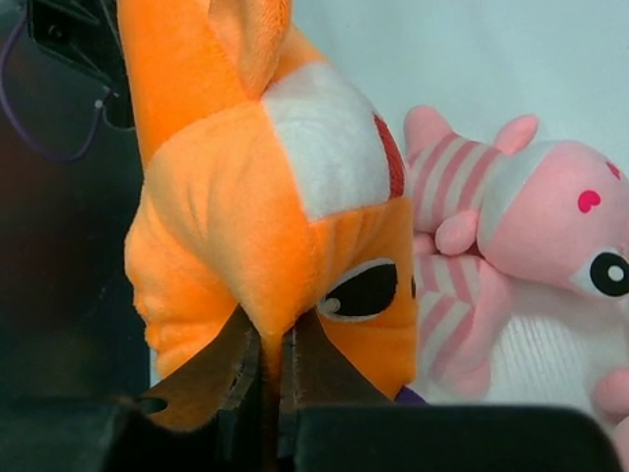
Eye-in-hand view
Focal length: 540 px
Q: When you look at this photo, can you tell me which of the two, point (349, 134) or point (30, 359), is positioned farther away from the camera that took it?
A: point (30, 359)
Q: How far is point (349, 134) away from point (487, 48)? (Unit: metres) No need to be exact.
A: 0.43
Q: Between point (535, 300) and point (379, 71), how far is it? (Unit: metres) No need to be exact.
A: 0.26
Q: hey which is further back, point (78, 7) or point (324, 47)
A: point (324, 47)
